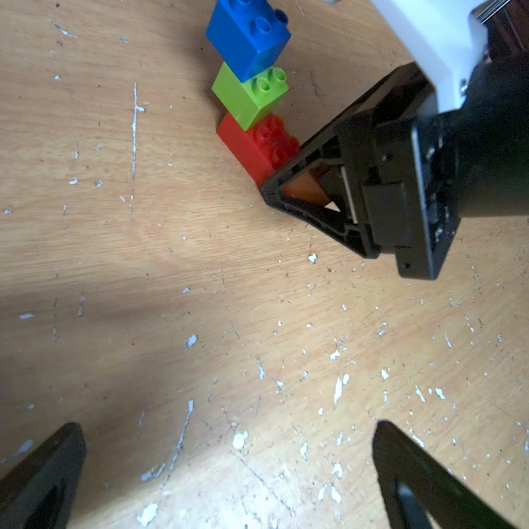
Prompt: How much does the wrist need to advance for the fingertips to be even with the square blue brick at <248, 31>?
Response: 0.115 meters

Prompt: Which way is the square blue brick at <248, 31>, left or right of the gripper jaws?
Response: right

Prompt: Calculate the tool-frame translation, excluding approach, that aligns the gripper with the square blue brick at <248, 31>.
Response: 0.013 meters to the right, 0.119 meters up

